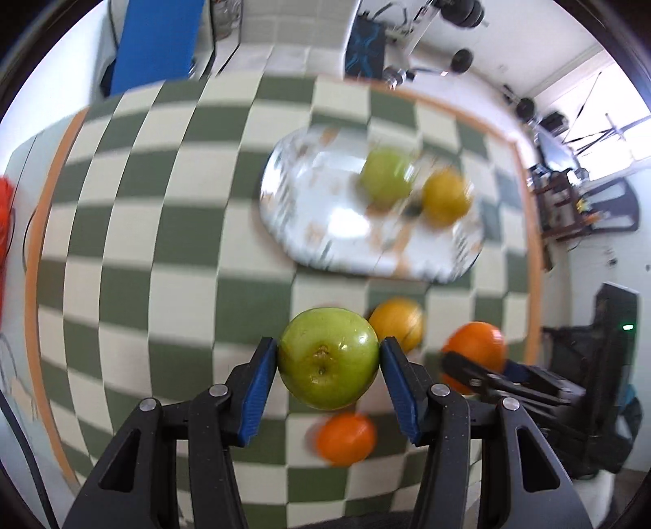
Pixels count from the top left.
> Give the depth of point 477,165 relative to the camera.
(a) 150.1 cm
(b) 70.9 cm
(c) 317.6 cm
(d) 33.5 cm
d
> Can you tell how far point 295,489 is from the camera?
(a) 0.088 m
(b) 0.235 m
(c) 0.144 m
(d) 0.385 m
b
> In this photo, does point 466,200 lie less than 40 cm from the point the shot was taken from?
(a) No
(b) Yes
b
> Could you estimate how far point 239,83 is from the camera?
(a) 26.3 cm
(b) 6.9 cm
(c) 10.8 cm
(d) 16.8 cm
a
